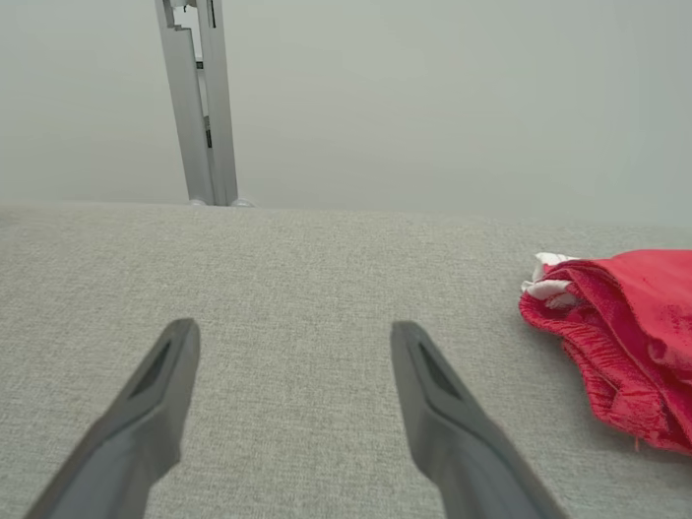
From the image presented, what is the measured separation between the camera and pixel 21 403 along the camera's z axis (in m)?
0.20

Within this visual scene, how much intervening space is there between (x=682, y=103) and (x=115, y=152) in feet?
2.45

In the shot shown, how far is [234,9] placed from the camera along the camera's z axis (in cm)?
59.6

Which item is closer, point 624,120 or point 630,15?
point 630,15

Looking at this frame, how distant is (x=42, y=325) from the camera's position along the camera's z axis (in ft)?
0.82

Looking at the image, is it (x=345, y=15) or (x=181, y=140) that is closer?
(x=345, y=15)

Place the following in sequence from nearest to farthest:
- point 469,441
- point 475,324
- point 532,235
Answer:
point 469,441
point 475,324
point 532,235

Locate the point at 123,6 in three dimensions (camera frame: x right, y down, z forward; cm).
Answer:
(-27.5, -31.5, 58.6)

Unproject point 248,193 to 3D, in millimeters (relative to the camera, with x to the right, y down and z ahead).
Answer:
(-147, -99, 725)

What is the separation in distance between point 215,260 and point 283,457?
0.16 metres

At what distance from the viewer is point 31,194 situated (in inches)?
27.95

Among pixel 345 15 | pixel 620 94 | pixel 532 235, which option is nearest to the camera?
pixel 532 235

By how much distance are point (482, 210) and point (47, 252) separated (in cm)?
58.2

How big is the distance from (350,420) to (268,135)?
53.7 centimetres

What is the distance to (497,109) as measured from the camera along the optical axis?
2.173 feet

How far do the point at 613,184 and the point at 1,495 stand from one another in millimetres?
763

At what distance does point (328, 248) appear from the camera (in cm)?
34.4

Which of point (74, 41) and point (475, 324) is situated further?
point (74, 41)

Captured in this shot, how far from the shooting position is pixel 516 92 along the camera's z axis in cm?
65.1

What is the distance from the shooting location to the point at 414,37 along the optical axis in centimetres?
61.7

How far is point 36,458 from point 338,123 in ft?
1.86

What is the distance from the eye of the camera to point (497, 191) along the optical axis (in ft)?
2.37

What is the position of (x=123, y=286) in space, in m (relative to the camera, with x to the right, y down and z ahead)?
(-0.137, 0.016, 0.285)
